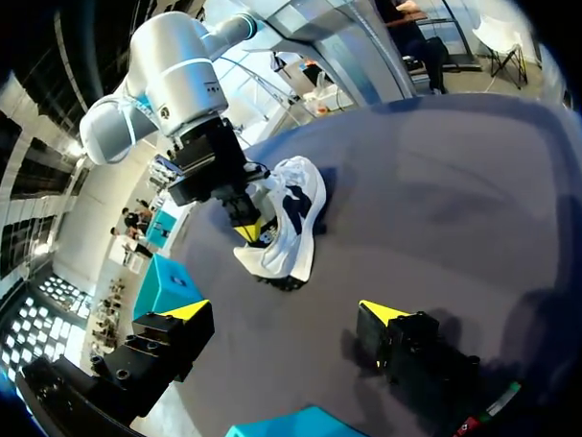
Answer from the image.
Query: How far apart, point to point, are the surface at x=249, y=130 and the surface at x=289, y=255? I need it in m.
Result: 3.702 m
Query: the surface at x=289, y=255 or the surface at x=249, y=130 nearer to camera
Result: the surface at x=289, y=255
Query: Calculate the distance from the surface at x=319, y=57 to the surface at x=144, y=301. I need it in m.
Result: 1.278 m
